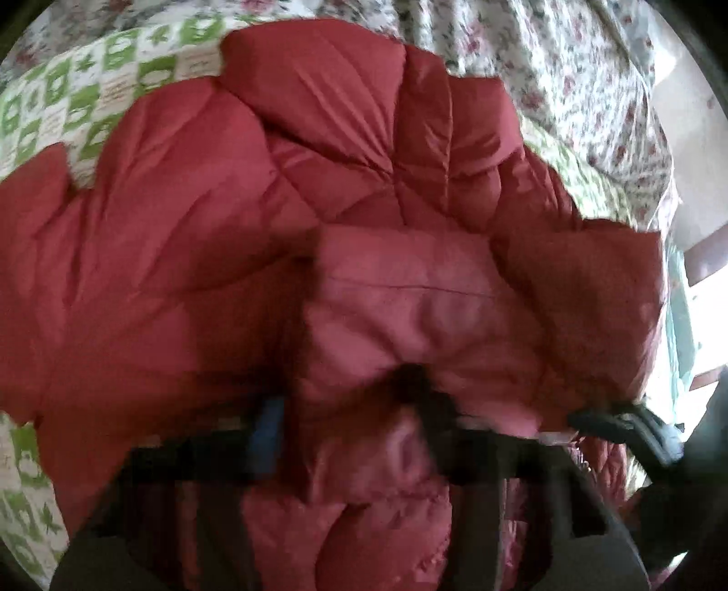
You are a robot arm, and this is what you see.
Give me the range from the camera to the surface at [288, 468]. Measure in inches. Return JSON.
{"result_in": 3.6}
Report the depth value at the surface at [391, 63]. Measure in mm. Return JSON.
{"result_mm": 144}
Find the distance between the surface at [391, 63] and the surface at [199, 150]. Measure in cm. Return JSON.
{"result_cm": 14.0}
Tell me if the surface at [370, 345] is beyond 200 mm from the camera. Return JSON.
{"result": false}
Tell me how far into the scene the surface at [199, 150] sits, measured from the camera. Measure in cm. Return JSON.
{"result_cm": 11.0}
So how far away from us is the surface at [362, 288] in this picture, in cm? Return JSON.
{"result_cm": 10.2}
